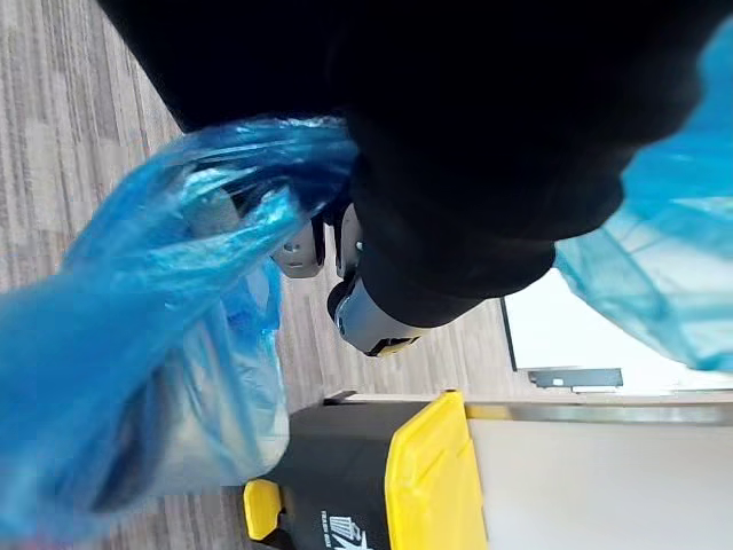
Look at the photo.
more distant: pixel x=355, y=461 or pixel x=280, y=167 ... Pixel x=355, y=461
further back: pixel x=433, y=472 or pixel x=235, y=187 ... Pixel x=433, y=472
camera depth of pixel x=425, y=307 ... 84 millimetres
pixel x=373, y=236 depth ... 75 millimetres
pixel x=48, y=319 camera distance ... 78 millimetres
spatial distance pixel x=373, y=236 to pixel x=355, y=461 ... 564 millimetres
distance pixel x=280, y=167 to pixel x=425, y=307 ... 49 millimetres
